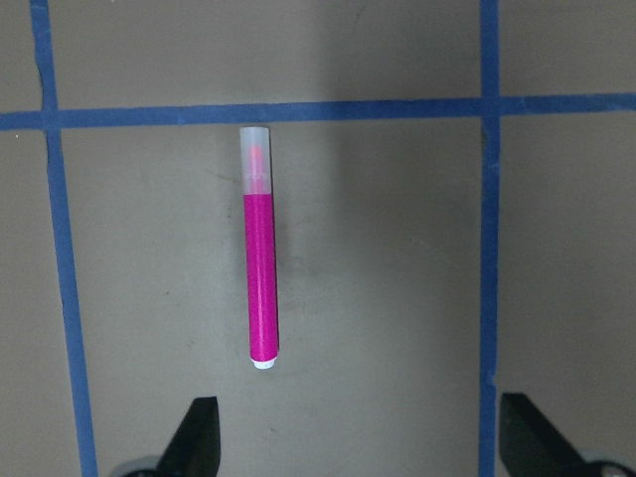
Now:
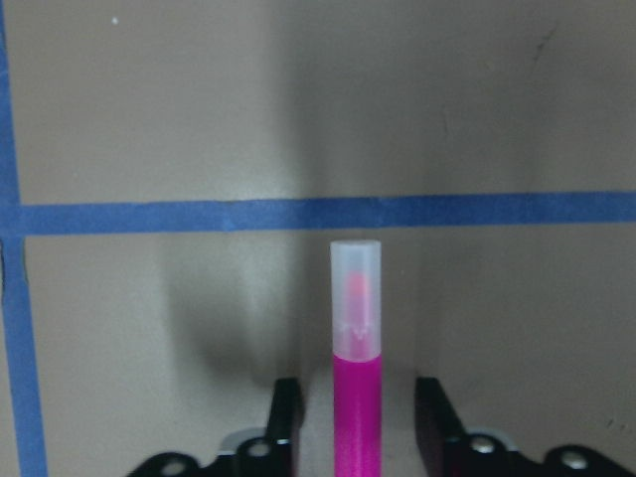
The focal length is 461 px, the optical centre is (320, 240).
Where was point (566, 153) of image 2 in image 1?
[377, 77]
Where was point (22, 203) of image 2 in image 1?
[59, 108]
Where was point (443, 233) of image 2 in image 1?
[307, 125]
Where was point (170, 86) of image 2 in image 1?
[145, 38]
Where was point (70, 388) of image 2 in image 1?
[88, 222]
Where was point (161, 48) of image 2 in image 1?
[139, 16]
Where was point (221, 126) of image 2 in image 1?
[175, 62]
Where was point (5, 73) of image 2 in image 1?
[48, 30]
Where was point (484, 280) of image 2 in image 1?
[332, 153]
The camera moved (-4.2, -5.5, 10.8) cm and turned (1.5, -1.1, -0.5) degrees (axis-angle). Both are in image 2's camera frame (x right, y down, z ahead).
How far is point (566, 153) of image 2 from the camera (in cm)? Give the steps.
Match in image 1: (377, 77)
Lens distortion: small
Corrected for the turn = (377, 77) rotated by (-1.5, 1.1, 0.5) degrees = (387, 91)
Shift in x = 387 - 566 = -179 px
Pixels from centre = 387 - 320 = 67 px
Depth = (focal length * move right - pixels from centre * move ahead) / shift = (461 * (-4.2) - 67 * 10.8) / (-179) = (-1936.2 - 723.6) / (-179) = -2659.8 / (-179) = 14.9 cm
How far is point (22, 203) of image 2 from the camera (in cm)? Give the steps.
Match in image 1: (59, 108)
Lens distortion: small
Corrected for the turn = (59, 108) rotated by (-1.5, 1.1, 0.5) degrees = (73, 120)
Shift in y = 120 - 203 = -83 px
Pixels from centre = 120 - 240 = -120 px
Depth = (focal length * move down - pixels from centre * move ahead) / shift = (461 * (-5.5) - (-120) * 10.8) / (-83) = (-2535.5 - (-1296)) / (-83) = -1239.5 / (-83) = 14.9 cm
